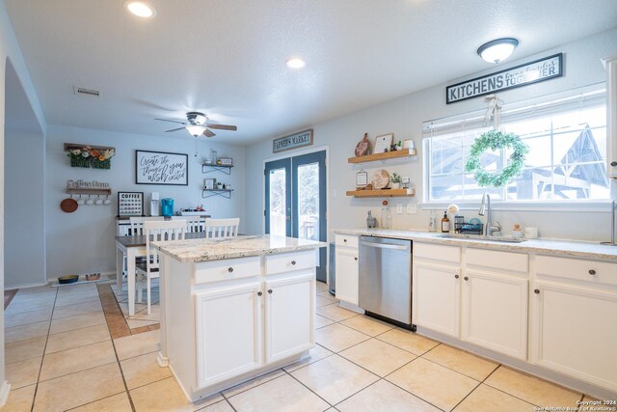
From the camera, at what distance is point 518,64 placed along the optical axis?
8.79 ft

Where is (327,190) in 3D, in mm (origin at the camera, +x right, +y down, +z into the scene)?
(273, -224, 4543)

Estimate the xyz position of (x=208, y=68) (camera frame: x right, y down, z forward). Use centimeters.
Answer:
(-90, -123, 282)

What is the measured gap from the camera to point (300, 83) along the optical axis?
3174mm

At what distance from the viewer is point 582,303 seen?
1910 mm

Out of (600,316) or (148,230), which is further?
(148,230)

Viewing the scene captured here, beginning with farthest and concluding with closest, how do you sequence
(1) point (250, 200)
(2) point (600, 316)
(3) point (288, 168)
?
(1) point (250, 200) → (3) point (288, 168) → (2) point (600, 316)

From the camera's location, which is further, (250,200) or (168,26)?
(250,200)

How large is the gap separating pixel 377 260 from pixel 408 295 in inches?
17.2

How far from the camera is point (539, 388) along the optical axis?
2029 millimetres

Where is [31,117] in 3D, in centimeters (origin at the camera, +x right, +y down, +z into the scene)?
(-314, -100, 354)

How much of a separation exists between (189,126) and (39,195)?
2.56 m

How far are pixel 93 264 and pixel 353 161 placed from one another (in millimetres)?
4393

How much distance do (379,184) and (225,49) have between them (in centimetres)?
217

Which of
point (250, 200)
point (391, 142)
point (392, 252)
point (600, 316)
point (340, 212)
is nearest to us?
point (600, 316)

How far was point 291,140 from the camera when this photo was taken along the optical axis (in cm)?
516

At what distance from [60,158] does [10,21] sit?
10.6 ft

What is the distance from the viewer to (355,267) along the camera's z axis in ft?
11.1

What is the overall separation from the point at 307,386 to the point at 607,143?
8.36 feet

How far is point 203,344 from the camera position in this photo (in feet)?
6.03

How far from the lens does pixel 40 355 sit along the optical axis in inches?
97.2

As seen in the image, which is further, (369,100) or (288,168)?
(288,168)

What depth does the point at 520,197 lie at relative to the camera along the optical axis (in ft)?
9.02
